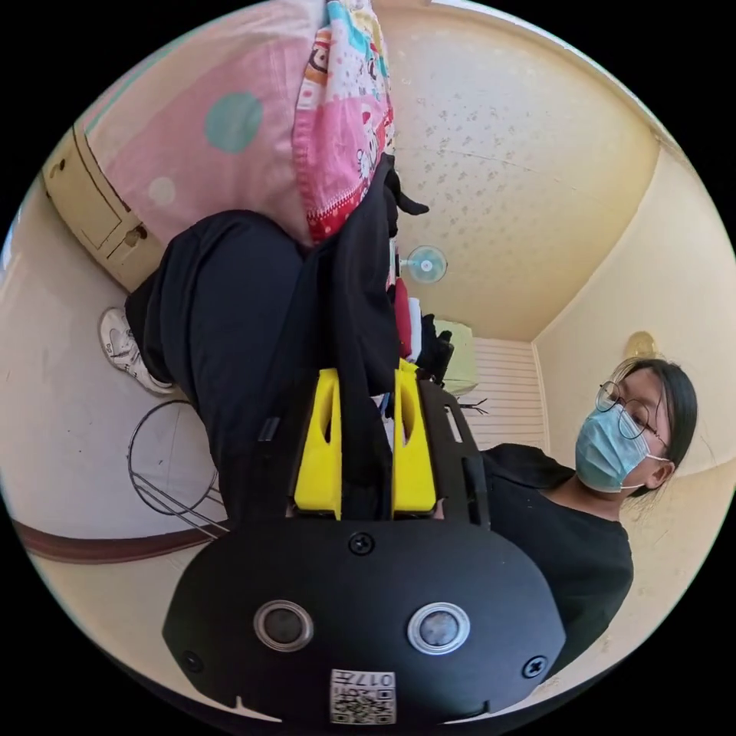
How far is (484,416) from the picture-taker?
296.4 cm

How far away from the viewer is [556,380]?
7.985 feet

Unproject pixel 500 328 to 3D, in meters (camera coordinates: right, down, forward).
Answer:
(2.066, -0.772, 3.076)

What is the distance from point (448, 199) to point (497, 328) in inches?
89.30

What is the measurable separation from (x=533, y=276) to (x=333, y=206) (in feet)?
9.314

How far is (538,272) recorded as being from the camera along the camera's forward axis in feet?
6.317

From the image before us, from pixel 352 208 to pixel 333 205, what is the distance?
0.040 metres

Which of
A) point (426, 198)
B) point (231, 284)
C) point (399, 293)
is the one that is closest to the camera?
point (231, 284)

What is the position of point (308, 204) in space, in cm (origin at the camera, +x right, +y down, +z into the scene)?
(-7.3, -19.8, 19.6)

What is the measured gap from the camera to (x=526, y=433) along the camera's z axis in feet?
8.692

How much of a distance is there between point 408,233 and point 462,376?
2021 mm

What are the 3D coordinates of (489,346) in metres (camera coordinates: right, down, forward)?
(1.994, -0.515, 3.333)

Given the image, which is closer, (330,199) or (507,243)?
(330,199)

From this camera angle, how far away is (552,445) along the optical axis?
2345 millimetres

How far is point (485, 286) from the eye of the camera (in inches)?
92.13

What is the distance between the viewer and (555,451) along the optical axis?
7.374 feet

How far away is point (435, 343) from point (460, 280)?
1782 mm

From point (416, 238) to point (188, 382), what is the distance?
225.7cm

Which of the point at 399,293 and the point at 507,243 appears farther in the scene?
the point at 507,243

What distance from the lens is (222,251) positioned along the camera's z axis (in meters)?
0.175

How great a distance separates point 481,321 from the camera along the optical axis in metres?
3.007

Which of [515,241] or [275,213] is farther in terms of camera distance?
[515,241]

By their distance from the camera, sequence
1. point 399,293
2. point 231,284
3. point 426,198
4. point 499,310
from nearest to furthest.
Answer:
point 231,284 → point 399,293 → point 426,198 → point 499,310
